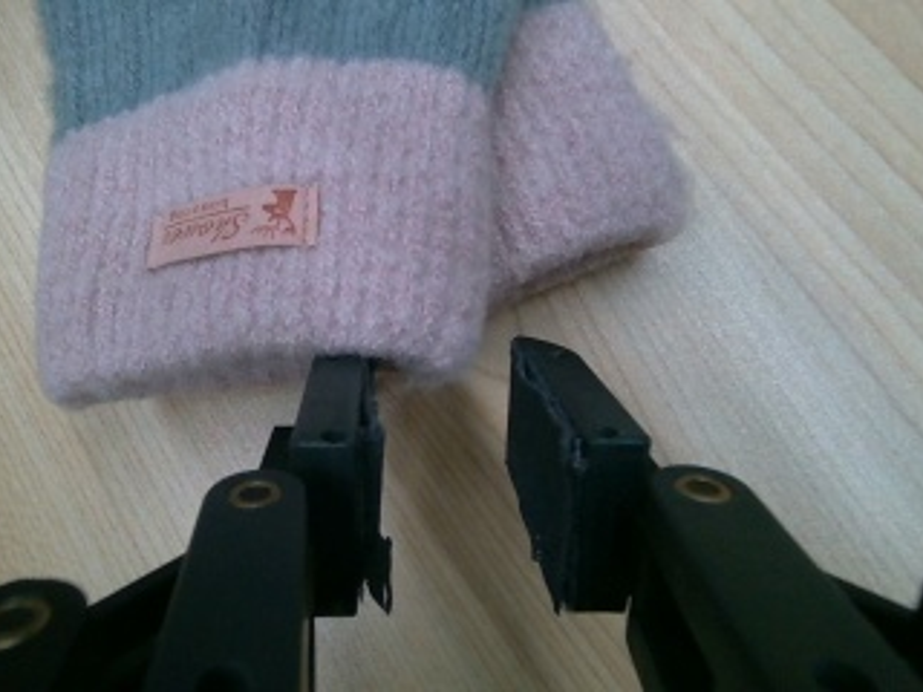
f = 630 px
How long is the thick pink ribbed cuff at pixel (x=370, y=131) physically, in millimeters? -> 83 millimeters
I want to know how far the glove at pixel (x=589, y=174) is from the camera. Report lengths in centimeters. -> 11.4 centimeters
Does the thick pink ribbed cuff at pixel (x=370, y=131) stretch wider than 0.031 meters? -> yep
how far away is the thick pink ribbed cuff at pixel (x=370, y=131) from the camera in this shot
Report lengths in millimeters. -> 107 millimeters
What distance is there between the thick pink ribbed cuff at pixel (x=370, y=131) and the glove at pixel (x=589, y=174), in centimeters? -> 4.1 centimeters
